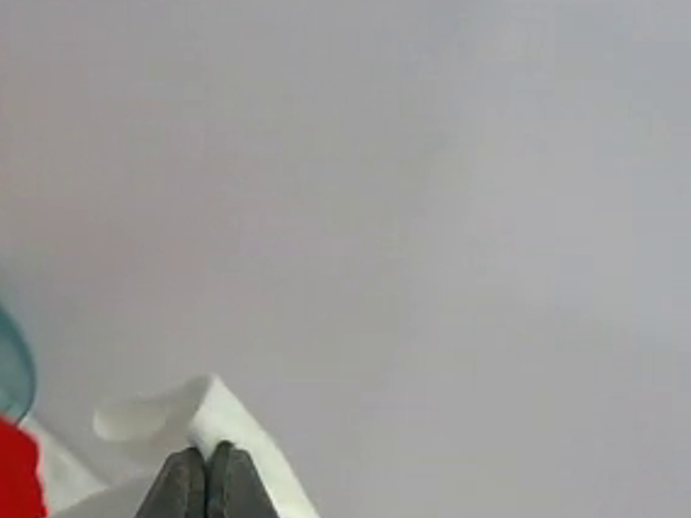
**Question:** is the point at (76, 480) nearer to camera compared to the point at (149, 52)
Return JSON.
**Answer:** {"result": false}

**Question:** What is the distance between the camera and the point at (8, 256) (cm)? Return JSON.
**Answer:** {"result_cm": 76.3}

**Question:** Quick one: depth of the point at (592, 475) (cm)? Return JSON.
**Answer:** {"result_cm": 78.5}

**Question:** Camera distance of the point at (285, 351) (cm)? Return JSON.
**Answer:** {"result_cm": 77.1}

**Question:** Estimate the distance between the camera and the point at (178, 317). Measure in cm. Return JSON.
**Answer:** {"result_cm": 76.8}

